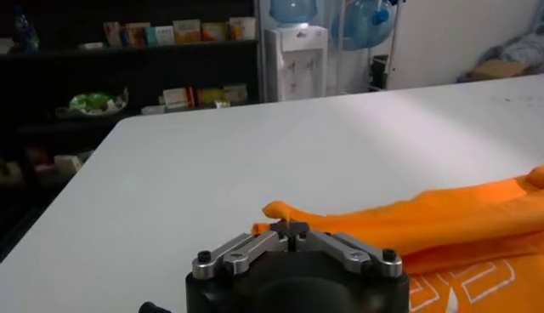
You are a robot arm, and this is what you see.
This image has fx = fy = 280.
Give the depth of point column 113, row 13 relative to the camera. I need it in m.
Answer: Roughly 1.568 m from the viewpoint.
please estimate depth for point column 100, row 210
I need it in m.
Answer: Somewhere near 0.342 m.
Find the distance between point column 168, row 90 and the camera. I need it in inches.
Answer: About 67.0 in.
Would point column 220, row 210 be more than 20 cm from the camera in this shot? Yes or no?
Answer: Yes
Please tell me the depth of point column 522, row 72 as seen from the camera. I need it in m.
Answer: About 1.947 m.
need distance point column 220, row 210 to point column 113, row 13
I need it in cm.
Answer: Somewhere around 173.8 cm.
